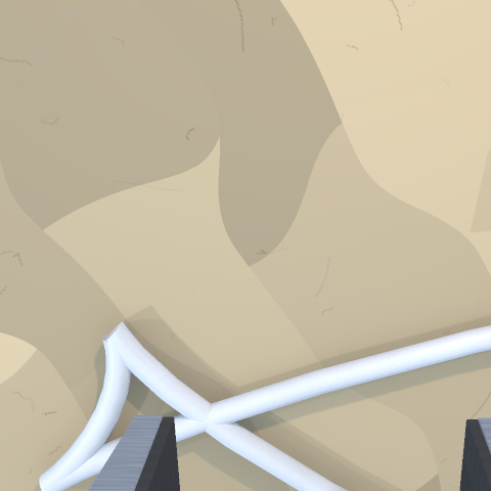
Q: What is the depth gap between the gripper fingertips and pixel 123,10, along the approach direction only?
1) 11.5 in
2) 24.0 in
3) 5.5 in
4) 2.6 in
A: 4)
Q: Q: in the tool frame, how should the end effector translate to align with pixel 123,10?
1) 1.9 in left, 3.1 in up
2) 1.9 in right, 3.1 in up
3) 1.9 in left, 3.1 in down
4) 1.9 in right, 3.1 in down
A: 1)
Q: Shift needed to aim at pixel 255,24, excluding any forward motion?
1) 0.6 in left, 2.9 in up
2) 0.6 in left, 2.9 in down
A: 1)
